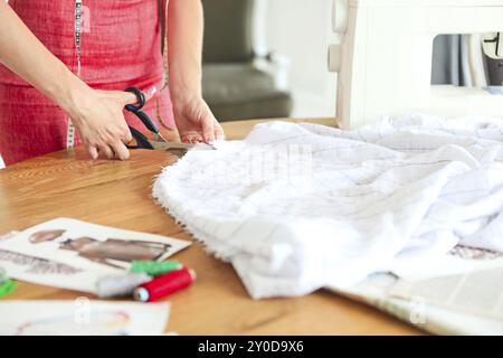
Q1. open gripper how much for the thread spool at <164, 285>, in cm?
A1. 2.2 cm

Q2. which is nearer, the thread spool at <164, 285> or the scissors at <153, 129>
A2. The thread spool

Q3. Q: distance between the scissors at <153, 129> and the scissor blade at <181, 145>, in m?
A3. 0.076 m

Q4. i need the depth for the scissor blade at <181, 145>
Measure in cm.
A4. 145.1 cm

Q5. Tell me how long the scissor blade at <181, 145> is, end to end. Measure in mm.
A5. 100 mm

